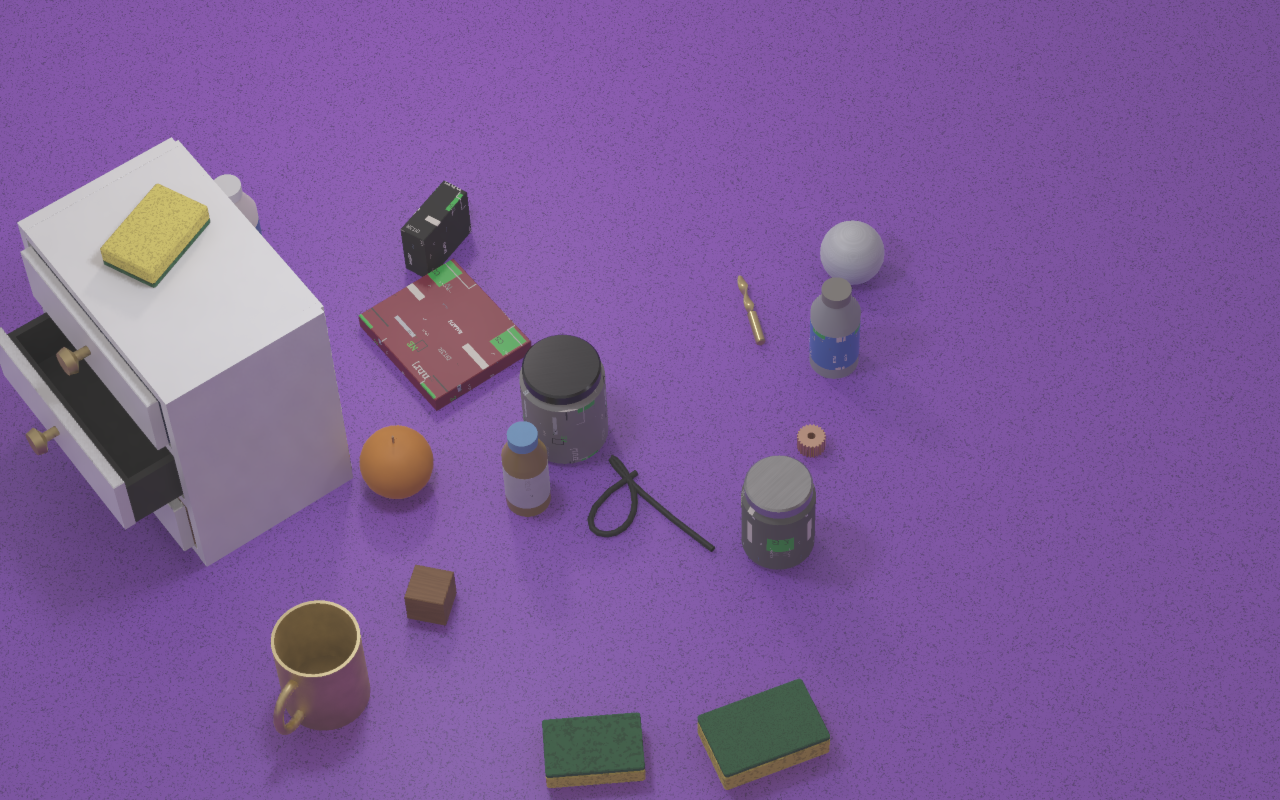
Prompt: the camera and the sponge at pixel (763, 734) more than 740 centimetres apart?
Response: no

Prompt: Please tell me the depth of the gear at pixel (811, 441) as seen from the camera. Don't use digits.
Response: three hundred twenty-one centimetres

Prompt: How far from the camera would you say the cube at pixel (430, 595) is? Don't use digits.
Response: three hundred nine centimetres

